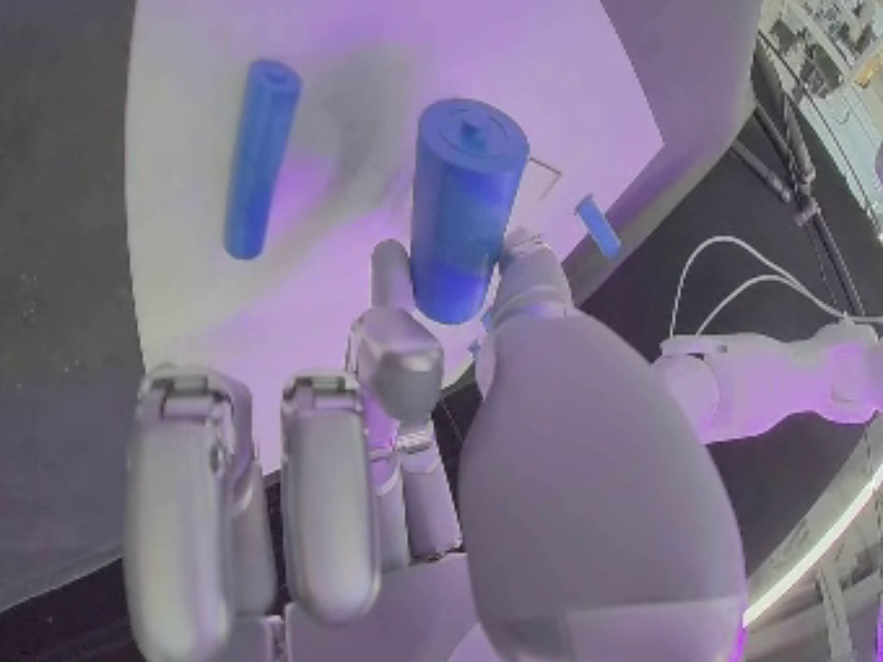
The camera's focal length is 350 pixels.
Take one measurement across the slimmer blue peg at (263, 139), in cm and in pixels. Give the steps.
Real span ≈ 4.9 cm
Opposite edges: (242, 259), (277, 62)
Apparent span = √((277 - 242)² + (259 - 62)²) = 200 px
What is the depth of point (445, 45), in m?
0.104
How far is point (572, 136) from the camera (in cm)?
19.7
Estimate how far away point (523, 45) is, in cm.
12.3
